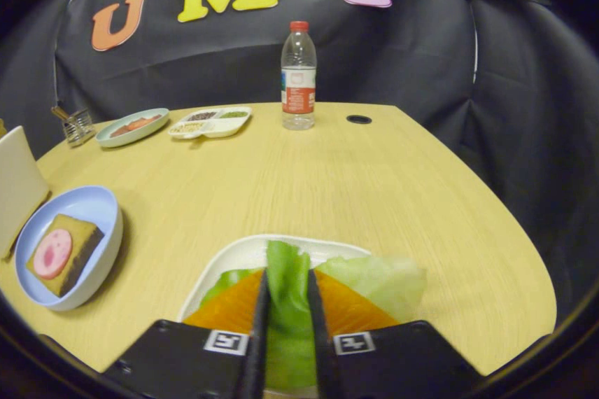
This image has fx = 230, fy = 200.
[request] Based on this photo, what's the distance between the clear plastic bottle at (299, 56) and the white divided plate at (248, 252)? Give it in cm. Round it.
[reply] 34
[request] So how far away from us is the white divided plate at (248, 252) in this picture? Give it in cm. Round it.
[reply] 17
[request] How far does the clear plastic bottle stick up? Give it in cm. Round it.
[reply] 21
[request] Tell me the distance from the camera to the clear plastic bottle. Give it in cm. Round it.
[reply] 33
